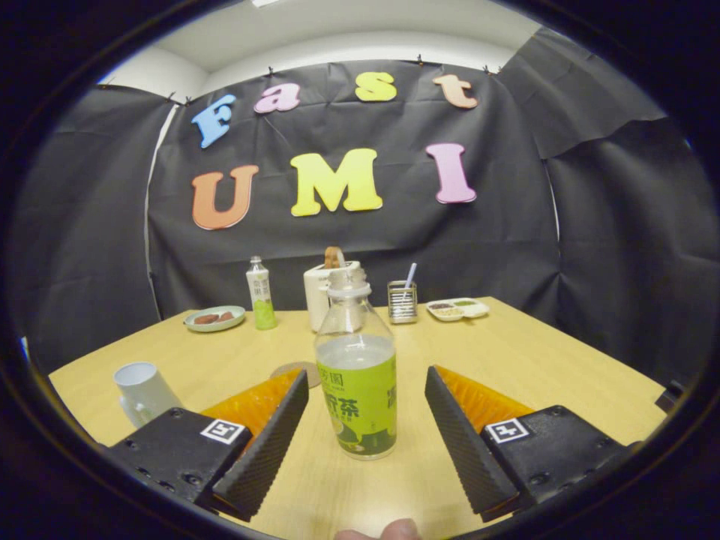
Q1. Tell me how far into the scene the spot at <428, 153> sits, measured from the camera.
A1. Around 0.840 meters.

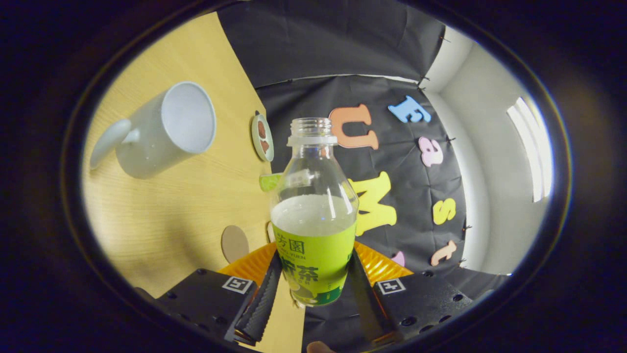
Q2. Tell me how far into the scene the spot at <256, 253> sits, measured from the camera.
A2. Around 0.111 meters.

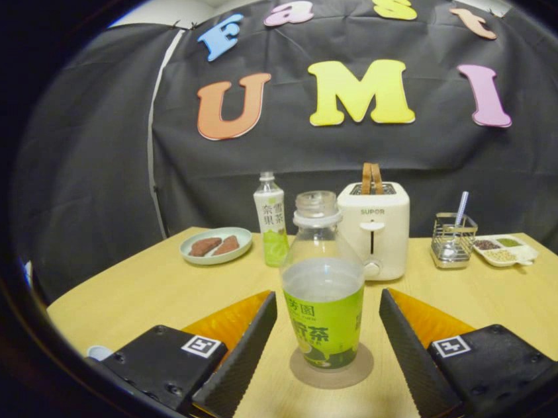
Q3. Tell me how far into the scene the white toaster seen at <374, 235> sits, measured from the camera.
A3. Around 0.327 meters.

